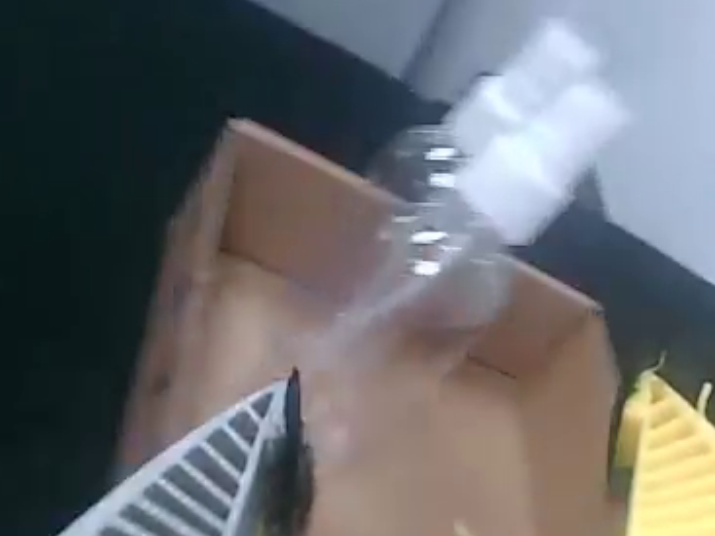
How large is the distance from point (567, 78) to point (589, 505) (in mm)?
158

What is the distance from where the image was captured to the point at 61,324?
27.0 cm

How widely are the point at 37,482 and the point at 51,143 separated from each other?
130mm

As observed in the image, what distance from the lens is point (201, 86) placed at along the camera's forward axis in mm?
384

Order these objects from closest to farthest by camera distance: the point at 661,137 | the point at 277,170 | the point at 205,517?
1. the point at 205,517
2. the point at 277,170
3. the point at 661,137

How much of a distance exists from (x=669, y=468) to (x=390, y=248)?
12.9 centimetres

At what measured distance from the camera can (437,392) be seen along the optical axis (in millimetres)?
342

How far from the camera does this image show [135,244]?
0.31 metres

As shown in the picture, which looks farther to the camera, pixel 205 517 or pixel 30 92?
pixel 30 92

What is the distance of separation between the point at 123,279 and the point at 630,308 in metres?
0.29

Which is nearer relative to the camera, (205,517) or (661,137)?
(205,517)

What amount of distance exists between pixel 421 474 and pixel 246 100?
184 millimetres

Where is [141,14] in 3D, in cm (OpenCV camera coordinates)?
(-9.4, -11.0, 39.2)

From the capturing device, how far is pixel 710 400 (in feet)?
1.50

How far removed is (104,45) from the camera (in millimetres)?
365

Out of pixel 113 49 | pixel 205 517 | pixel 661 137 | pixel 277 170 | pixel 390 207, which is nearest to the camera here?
pixel 205 517

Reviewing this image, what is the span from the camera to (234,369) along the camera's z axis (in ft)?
0.94

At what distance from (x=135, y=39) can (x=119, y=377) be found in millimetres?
171

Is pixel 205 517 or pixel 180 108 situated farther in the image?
pixel 180 108

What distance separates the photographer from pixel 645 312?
477 mm

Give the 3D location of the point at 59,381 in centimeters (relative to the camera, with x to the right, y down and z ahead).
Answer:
(-8.4, 3.2, 25.7)

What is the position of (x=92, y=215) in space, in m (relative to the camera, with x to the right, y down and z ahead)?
(-0.089, -0.018, 0.304)

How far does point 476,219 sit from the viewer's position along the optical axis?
21.5 cm
